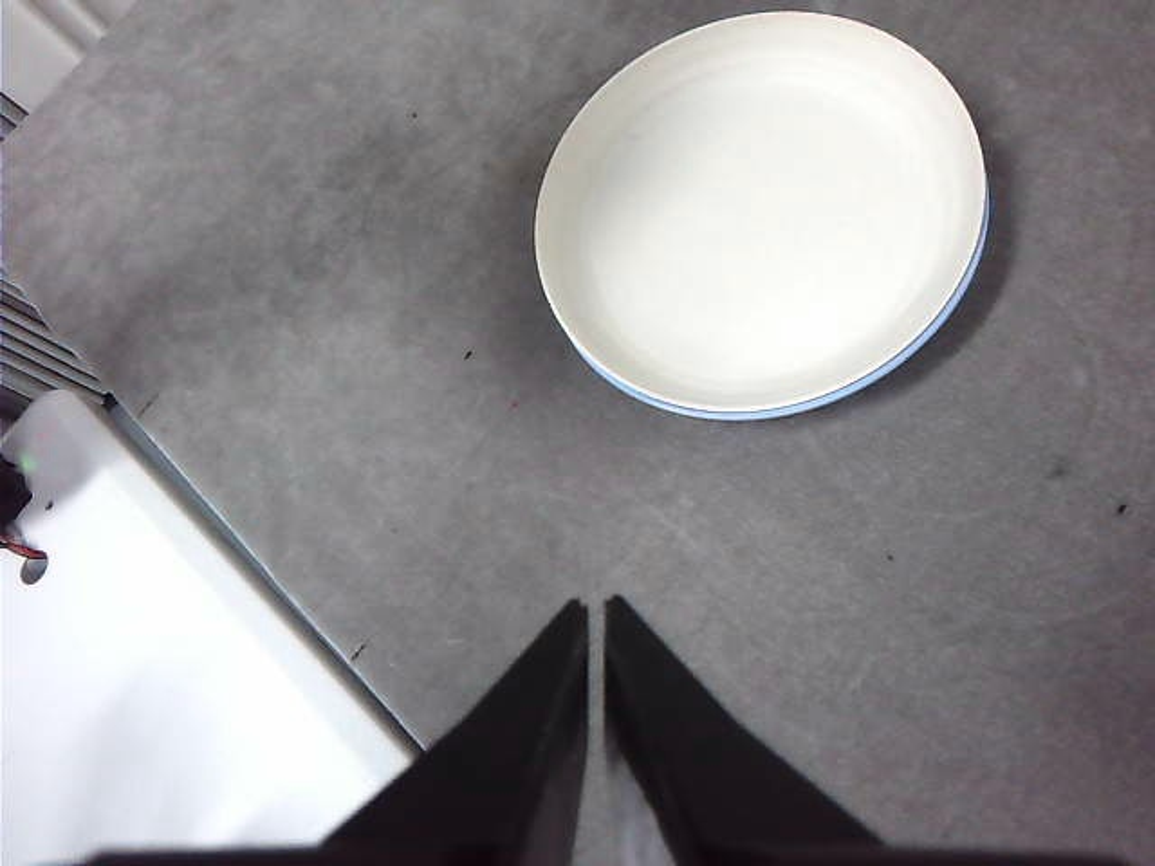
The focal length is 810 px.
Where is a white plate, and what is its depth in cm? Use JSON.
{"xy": [758, 208], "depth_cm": 39.4}
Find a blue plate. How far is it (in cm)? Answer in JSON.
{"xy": [794, 403], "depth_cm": 34.2}
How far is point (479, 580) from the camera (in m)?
0.38
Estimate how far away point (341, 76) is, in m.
0.54
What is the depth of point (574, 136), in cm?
41.4
